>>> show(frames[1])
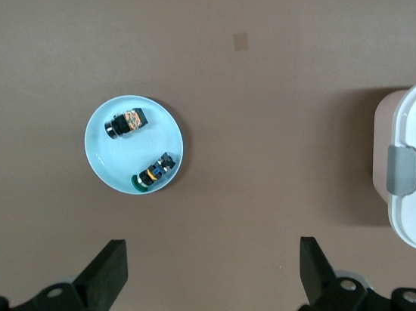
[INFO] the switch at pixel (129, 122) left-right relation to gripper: left
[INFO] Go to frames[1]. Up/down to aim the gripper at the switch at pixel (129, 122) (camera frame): up
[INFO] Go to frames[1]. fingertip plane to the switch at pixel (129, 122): 361 mm
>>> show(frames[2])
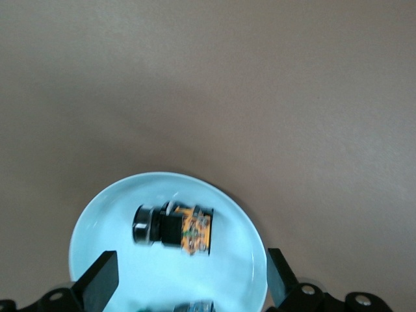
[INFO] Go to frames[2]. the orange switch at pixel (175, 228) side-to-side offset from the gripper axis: left: 19 mm
